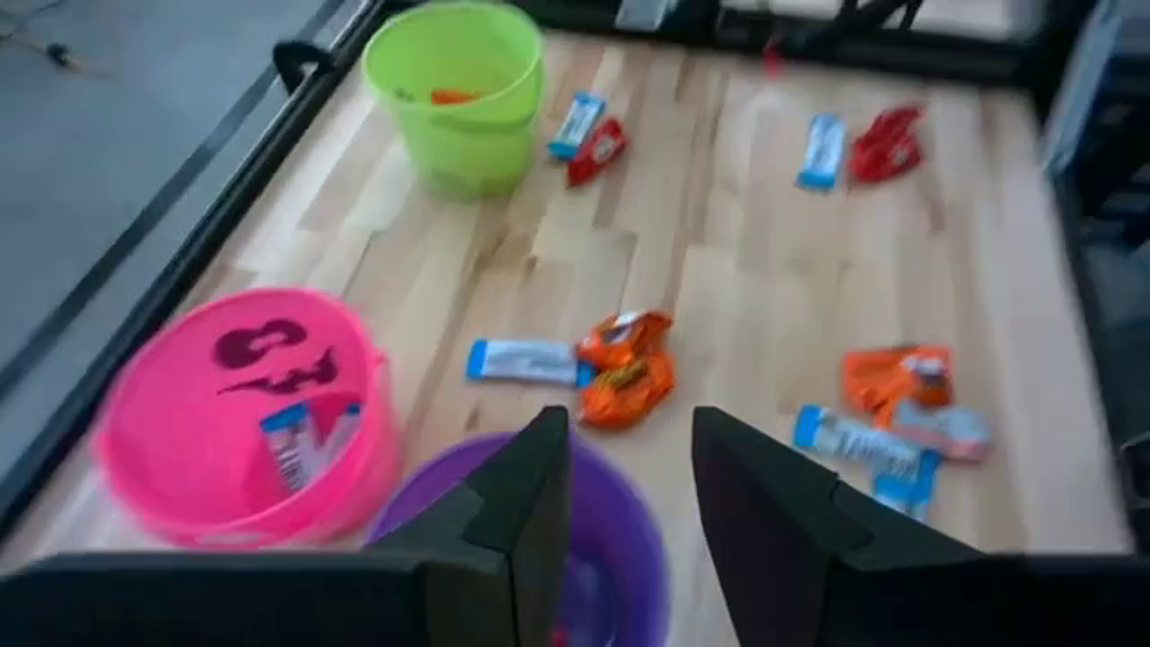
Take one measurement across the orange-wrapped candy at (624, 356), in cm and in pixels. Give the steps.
Real size ≈ 8.1 cm
Opposite edges: (623, 314), (628, 424)
Size in pixels = √((628 - 623)² + (424 - 314)²) = 110 px
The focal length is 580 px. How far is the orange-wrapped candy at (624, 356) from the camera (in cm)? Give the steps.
Distance = focal length × real size / size in pixels = 580 × 8.1 / 110 = 42.7 cm
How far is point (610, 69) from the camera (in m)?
0.64
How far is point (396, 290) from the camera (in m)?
0.49
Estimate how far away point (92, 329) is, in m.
1.49
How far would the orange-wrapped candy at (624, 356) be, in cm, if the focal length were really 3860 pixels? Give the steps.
Distance = focal length × real size / size in pixels = 3860 × 8.1 / 110 = 284.2 cm
